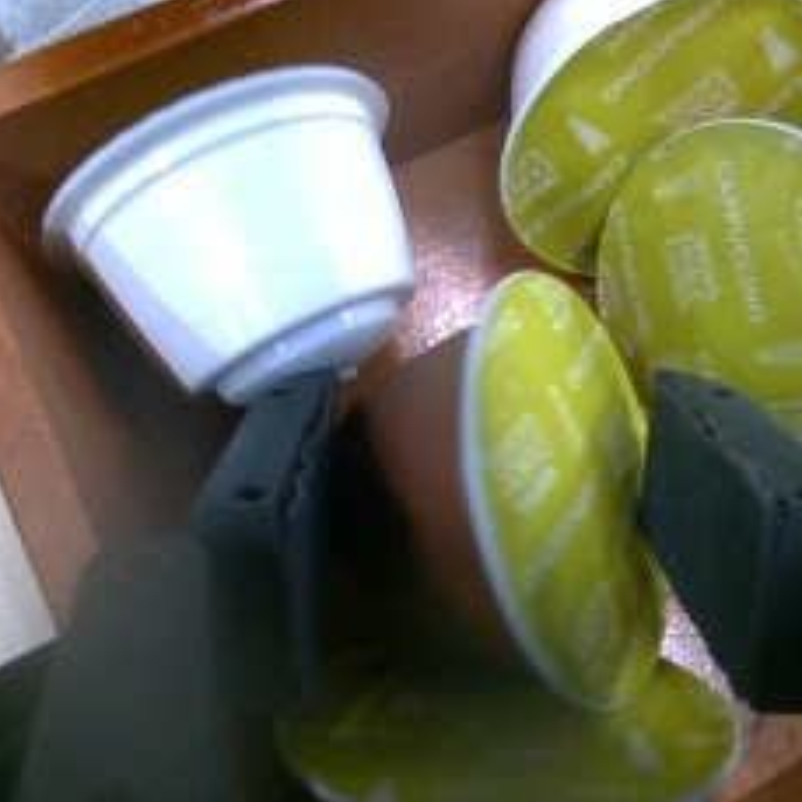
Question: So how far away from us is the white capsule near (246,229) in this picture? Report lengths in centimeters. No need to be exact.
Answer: 9cm

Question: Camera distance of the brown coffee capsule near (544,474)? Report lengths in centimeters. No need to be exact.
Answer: 8cm

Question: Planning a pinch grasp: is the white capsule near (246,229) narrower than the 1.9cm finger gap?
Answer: No

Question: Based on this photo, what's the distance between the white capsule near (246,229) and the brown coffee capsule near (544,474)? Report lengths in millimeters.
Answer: 47mm

